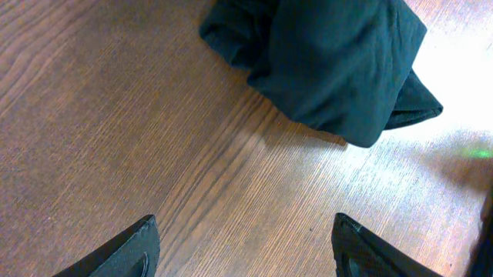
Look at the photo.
Prompt: The black cloth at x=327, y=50: offset from the fingertips, in the hand frame? A rough figure will do.
Response: right 6 centimetres / up 5 centimetres / forward 12 centimetres

